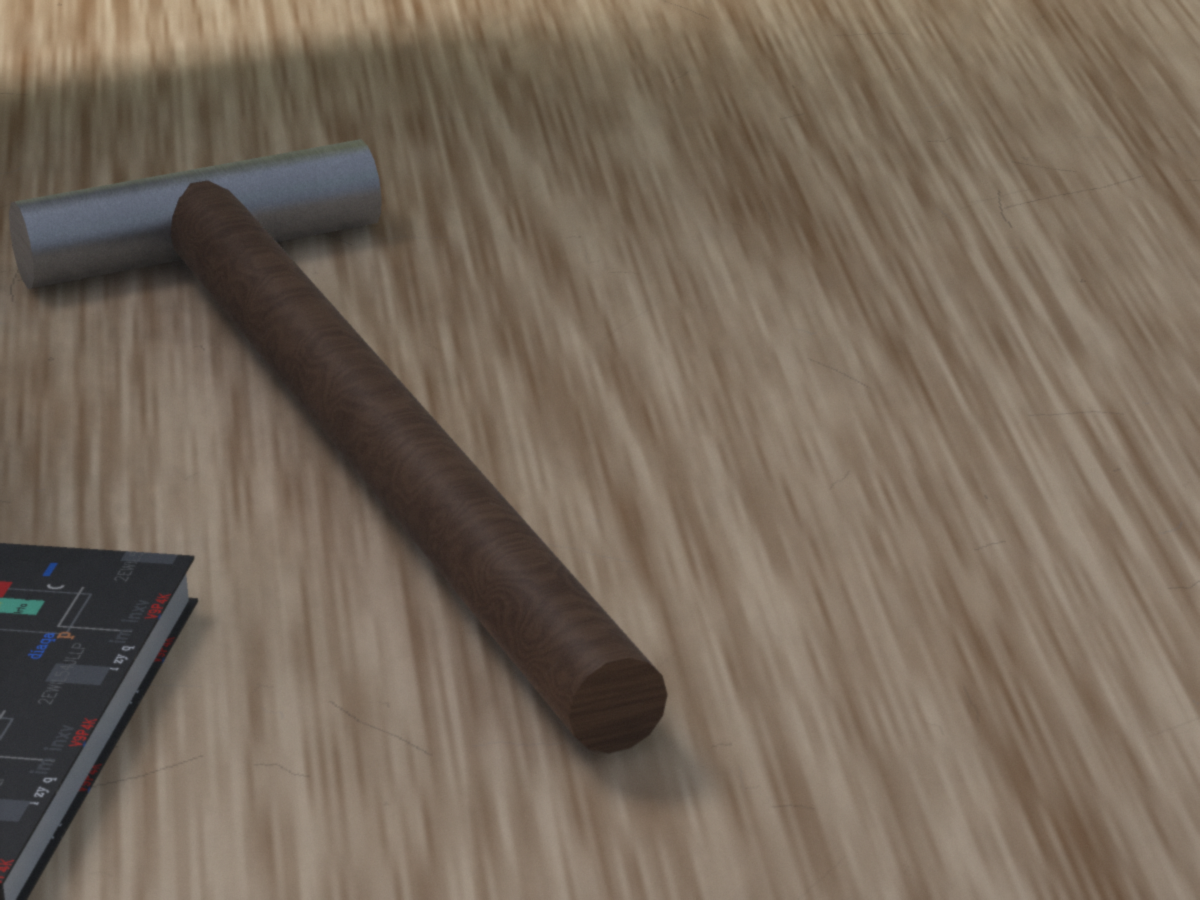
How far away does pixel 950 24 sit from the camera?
1303 mm

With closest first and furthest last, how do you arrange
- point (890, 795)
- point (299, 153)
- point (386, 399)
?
point (890, 795) → point (386, 399) → point (299, 153)

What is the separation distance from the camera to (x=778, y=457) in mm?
1007

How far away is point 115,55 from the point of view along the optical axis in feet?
4.258

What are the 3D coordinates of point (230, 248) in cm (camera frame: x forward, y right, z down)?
(108.4, -10.8, -5.9)

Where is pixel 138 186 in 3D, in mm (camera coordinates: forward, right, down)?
(1122, -139, -79)

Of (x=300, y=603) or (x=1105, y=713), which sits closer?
(x=1105, y=713)

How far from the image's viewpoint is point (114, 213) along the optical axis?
3.656ft

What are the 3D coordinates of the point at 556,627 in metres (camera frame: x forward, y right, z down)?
(0.878, -0.010, 0.042)

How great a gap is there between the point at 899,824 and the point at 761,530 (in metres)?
0.145

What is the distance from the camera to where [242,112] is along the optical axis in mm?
1246

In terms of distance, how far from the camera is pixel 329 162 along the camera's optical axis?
113.9cm

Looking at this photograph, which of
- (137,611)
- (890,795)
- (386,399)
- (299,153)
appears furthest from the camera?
(299,153)

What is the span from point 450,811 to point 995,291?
31.8 cm

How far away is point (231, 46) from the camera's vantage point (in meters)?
1.303

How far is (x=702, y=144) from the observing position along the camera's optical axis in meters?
1.210

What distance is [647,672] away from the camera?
0.865m

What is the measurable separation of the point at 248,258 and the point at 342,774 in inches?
9.80

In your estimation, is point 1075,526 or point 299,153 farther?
point 299,153

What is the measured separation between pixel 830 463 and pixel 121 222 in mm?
244

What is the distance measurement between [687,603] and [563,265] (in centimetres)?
21.4

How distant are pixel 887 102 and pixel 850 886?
471 millimetres

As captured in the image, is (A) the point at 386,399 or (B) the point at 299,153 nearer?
(A) the point at 386,399
